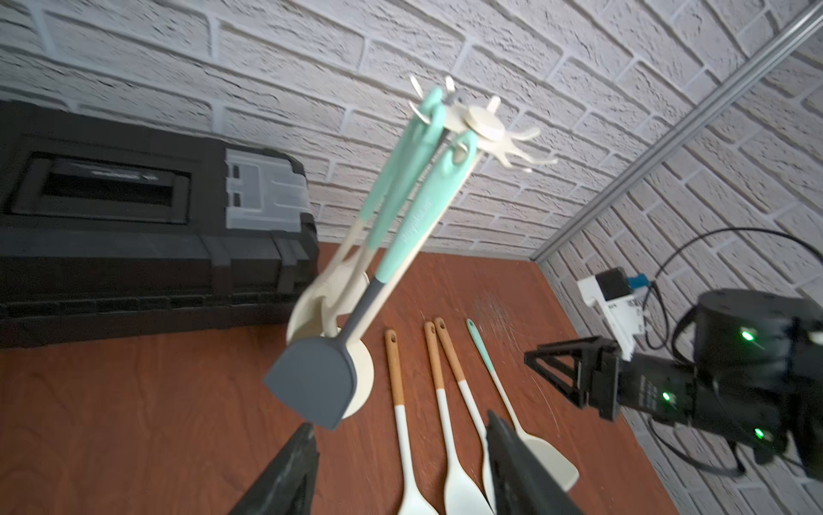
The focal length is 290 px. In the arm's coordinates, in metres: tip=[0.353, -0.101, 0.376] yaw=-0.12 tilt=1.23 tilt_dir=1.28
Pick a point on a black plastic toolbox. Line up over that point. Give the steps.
Black plastic toolbox: at (112, 231)
Spot straight below the gripper: (279, 508)
Error right in the picture ≈ -0.218 m
Error up in the picture ≈ 0.177 m
Picture right, in the arm's axes = (cos(yaw), sin(yaw)) = (cos(-0.12), sin(-0.12)) = (0.993, -0.120)
Picture up, in the arm's axes = (-sin(yaw), cos(yaw)) = (0.120, 0.993)
Move = error right * picture right + error up * picture up = -0.218 * (0.993, -0.120) + 0.177 * (0.120, 0.993) = (-0.195, 0.202) m
New position = tip + move = (0.353, -0.101) + (-0.195, 0.202) = (0.158, 0.101) m
Distance to move = sqrt((-0.195)^2 + 0.202^2) = 0.281 m
Lined up already (within 0.02 m)? 0.281 >= 0.02, so no
